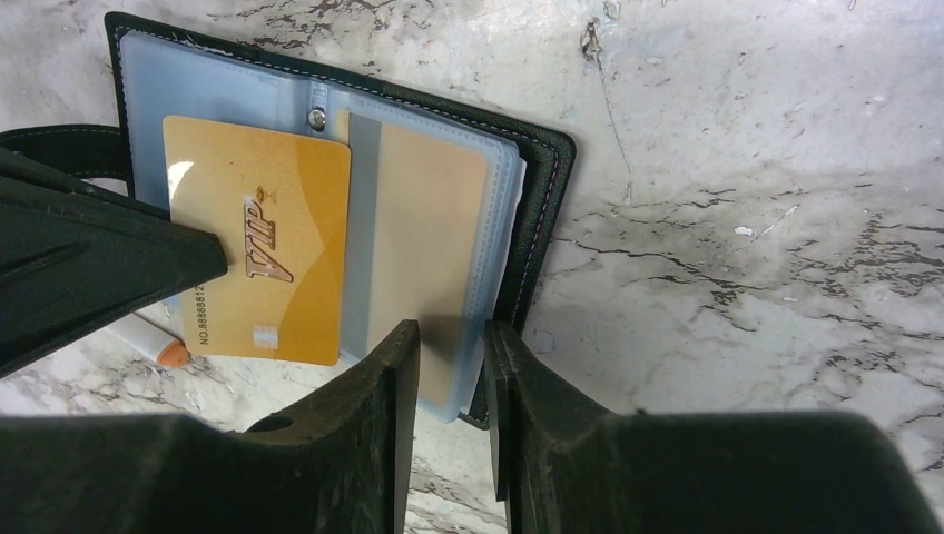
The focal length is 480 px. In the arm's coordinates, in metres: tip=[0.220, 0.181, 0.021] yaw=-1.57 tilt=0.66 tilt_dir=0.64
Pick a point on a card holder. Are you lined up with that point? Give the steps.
Card holder: pixel (279, 82)
Going straight down, the gripper lands at: (453, 329)
Offset right in the picture ≈ -0.053 m
Offset up in the picture ≈ 0.071 m
Picture right, in the arm's axes = (cos(yaw), sin(yaw)) = (cos(-1.57), sin(-1.57)) = (0.001, -1.000)
Picture up, in the arm's axes = (-sin(yaw), cos(yaw)) = (1.000, 0.001)
Move = offset right × picture right + offset up × picture up = -0.053 × (0.001, -1.000) + 0.071 × (1.000, 0.001) = (0.071, 0.053) m
Target = tip + move = (0.220, 0.181) + (0.071, 0.053) = (0.291, 0.234) m
Length of the move = √(0.071² + 0.053²) = 0.089 m
Lined up (within 0.02 m)? 0.089 ≥ 0.02, so no
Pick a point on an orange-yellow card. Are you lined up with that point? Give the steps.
Orange-yellow card: pixel (257, 180)
Going straight down, the gripper lands at: (453, 329)
Offset right in the picture ≈ -0.060 m
Offset up in the picture ≈ 0.043 m
Picture right, in the arm's axes = (cos(yaw), sin(yaw)) = (cos(-1.57), sin(-1.57)) = (0.001, -1.000)
Picture up, in the arm's axes = (-sin(yaw), cos(yaw)) = (1.000, 0.001)
Move = offset right × picture right + offset up × picture up = -0.060 × (0.001, -1.000) + 0.043 × (1.000, 0.001) = (0.043, 0.060) m
Target = tip + move = (0.220, 0.181) + (0.043, 0.060) = (0.263, 0.241) m
Length of the move = √(0.043² + 0.060²) = 0.074 m
Lined up (within 0.02 m)? 0.074 ≥ 0.02, so no
